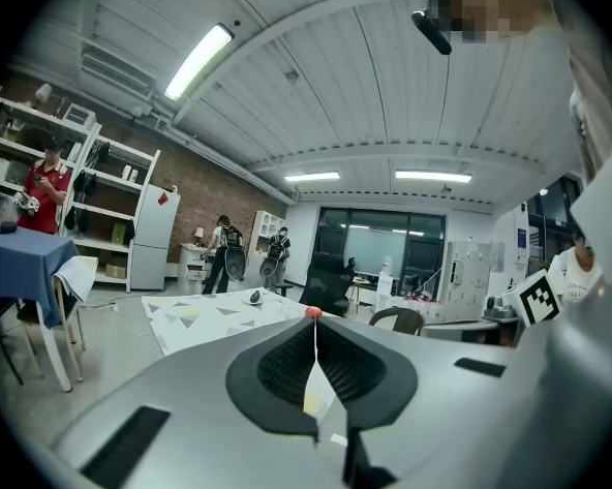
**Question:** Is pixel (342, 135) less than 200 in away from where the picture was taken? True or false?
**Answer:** true

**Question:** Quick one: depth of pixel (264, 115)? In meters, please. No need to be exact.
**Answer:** ~1.90 m

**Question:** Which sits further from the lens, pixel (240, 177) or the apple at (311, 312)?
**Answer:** pixel (240, 177)

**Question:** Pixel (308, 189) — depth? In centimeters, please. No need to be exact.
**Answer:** ~450 cm

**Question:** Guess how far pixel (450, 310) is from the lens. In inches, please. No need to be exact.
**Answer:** ~93 in

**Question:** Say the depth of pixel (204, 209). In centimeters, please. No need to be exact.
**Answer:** ~291 cm

